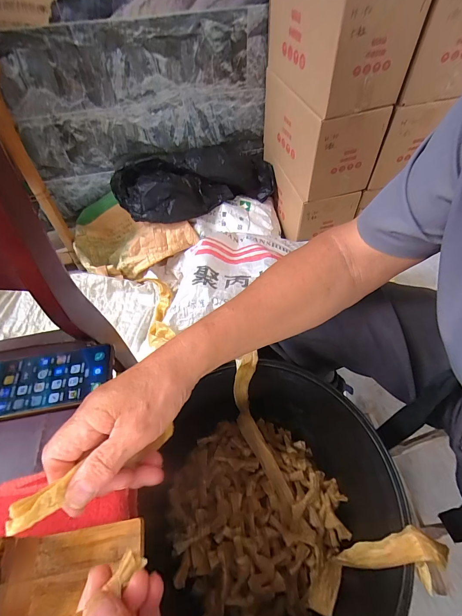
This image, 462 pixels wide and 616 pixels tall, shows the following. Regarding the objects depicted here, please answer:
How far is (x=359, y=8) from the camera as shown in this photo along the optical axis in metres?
0.562

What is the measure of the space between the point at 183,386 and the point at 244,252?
630mm

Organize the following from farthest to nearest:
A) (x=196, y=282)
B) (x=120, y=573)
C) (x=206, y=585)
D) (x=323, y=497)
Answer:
(x=196, y=282), (x=323, y=497), (x=206, y=585), (x=120, y=573)

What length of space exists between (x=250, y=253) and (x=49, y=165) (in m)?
0.713

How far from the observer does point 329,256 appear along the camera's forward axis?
326mm

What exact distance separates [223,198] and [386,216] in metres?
0.847

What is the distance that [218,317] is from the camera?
28.4 centimetres

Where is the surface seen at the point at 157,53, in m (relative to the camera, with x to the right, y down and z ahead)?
(-0.202, -0.706, 0.798)

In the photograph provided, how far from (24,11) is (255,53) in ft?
2.176

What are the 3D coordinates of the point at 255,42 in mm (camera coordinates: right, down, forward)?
(81, -876, 947)

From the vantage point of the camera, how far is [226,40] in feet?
2.956

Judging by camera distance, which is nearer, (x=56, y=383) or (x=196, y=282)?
(x=56, y=383)

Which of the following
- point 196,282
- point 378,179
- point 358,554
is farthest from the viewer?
point 378,179

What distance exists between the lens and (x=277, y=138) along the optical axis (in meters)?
0.997

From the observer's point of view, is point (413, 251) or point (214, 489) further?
point (214, 489)

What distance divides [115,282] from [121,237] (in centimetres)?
23.0

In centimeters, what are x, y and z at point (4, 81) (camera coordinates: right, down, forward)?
(-56.3, -56.4, 72.2)

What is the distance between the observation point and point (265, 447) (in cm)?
57.7

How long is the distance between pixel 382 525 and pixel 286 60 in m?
1.140

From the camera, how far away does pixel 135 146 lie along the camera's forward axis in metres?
0.988

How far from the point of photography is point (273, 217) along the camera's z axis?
111.7 cm

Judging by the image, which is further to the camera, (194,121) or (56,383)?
(194,121)

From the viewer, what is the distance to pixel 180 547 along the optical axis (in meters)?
0.465
